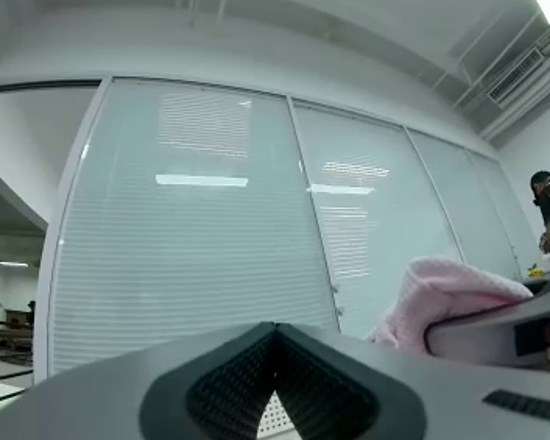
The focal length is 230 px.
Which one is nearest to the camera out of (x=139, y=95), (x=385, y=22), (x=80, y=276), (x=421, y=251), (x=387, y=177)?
(x=80, y=276)

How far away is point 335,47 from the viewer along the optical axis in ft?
7.126

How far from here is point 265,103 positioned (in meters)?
1.321

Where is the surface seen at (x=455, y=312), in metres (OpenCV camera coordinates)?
(0.110, 0.057, 0.117)

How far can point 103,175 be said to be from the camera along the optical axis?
83.7cm

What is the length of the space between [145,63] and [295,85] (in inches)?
39.61

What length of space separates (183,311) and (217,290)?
0.455 ft

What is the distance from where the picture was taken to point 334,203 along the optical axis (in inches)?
45.32

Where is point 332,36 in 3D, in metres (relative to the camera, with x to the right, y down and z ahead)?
(0.617, -1.959, 2.088)

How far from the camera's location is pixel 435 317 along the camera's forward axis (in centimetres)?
12.5

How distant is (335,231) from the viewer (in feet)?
3.529

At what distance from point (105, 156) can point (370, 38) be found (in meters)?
2.768

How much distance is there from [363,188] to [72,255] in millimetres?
1398

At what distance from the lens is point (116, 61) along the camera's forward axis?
109.5 cm

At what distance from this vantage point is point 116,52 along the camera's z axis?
1125 millimetres

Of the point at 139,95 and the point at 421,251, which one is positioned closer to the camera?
the point at 139,95

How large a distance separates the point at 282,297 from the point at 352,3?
8.643 ft

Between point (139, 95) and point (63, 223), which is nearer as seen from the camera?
point (63, 223)

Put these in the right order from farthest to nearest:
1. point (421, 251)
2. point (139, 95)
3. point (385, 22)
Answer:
point (385, 22)
point (421, 251)
point (139, 95)

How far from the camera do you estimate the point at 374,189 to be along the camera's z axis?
4.291ft

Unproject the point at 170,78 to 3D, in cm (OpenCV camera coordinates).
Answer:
(-59.5, -80.2, 115.0)

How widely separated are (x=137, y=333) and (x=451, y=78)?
4133 mm

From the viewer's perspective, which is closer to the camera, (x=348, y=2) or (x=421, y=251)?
(x=421, y=251)
